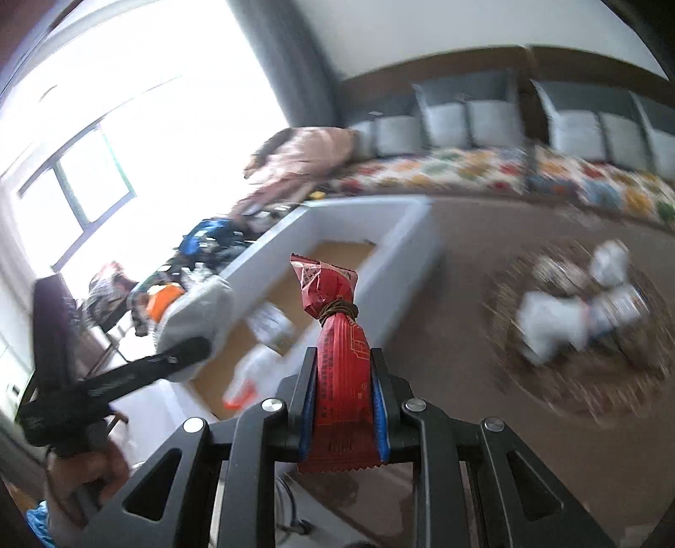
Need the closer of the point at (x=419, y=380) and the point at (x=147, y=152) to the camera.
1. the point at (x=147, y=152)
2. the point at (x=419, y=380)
2

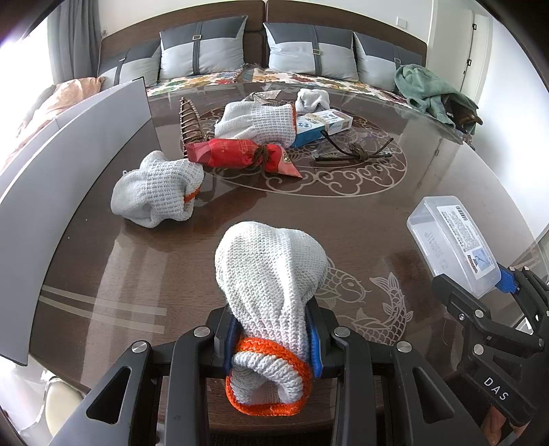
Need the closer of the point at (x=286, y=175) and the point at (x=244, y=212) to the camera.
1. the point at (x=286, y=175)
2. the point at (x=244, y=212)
2

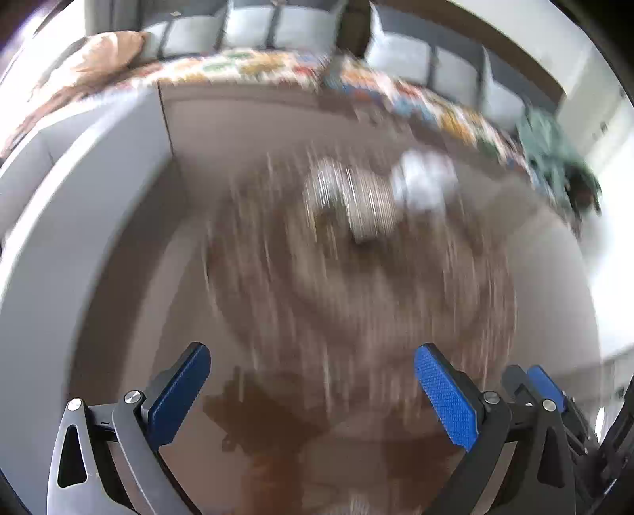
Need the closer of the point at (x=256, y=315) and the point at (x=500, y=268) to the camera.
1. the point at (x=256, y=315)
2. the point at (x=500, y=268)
1

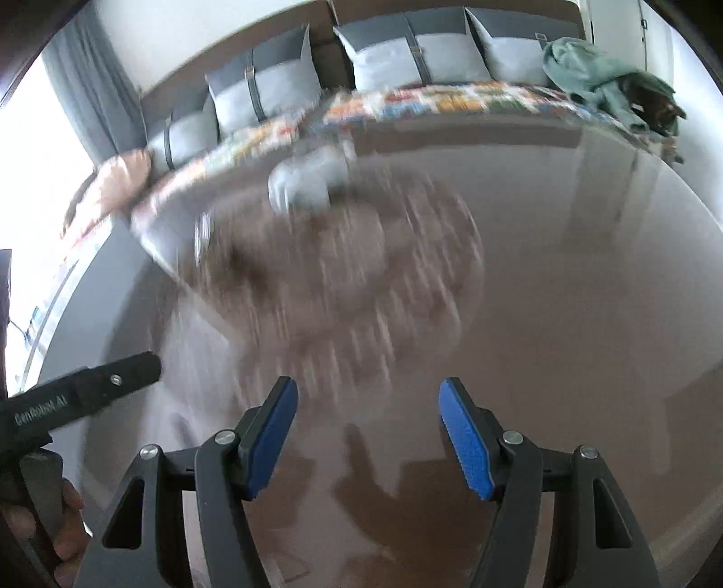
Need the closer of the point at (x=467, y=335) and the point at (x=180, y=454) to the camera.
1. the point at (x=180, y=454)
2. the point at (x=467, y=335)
1

